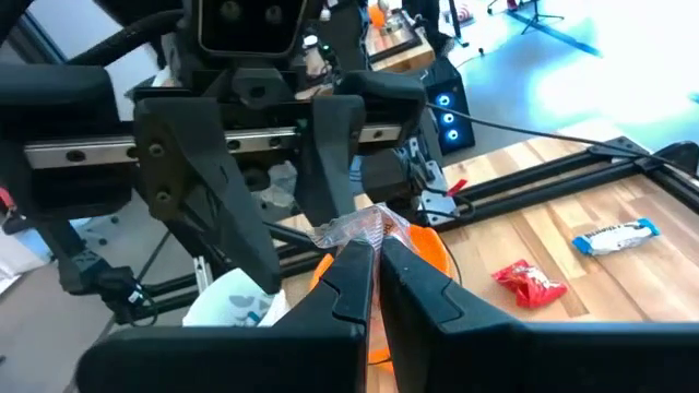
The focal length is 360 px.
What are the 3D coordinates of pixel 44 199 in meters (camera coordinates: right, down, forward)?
(-0.119, 0.002, 0.139)

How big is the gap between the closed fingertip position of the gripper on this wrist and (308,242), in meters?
0.521

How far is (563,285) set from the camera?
0.442 m

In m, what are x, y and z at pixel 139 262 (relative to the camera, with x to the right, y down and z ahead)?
(-1.566, 0.513, 2.659)

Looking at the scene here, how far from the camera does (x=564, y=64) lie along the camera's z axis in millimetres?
2745

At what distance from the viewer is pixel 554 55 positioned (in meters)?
2.949

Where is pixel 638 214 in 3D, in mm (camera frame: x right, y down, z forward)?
(404, 28, 487)

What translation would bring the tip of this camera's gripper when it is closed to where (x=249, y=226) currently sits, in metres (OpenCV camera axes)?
(-0.043, -0.008, 0.011)

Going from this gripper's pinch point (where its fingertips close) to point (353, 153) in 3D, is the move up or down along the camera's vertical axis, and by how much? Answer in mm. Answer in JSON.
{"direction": "up", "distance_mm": 39}

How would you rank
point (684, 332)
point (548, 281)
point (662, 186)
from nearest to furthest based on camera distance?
point (684, 332) → point (548, 281) → point (662, 186)

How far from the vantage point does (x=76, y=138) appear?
135mm

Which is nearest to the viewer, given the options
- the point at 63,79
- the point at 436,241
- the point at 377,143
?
the point at 63,79

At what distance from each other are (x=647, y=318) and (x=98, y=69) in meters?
0.524

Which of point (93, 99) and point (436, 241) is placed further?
point (436, 241)

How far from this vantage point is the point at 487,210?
586mm

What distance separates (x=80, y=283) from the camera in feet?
2.136

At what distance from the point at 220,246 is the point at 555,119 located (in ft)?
8.316

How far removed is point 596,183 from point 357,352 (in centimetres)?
65.0

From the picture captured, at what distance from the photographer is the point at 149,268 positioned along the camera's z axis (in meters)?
2.553

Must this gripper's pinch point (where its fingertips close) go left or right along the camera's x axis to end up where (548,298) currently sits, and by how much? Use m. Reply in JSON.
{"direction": "right", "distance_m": 0.238}

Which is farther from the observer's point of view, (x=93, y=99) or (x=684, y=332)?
(x=93, y=99)

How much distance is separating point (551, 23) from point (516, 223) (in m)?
3.799

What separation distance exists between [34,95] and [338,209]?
108mm

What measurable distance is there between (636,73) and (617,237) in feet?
8.280

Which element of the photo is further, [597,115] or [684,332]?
[597,115]

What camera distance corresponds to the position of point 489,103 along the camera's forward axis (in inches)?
107.07

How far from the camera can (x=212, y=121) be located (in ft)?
0.440
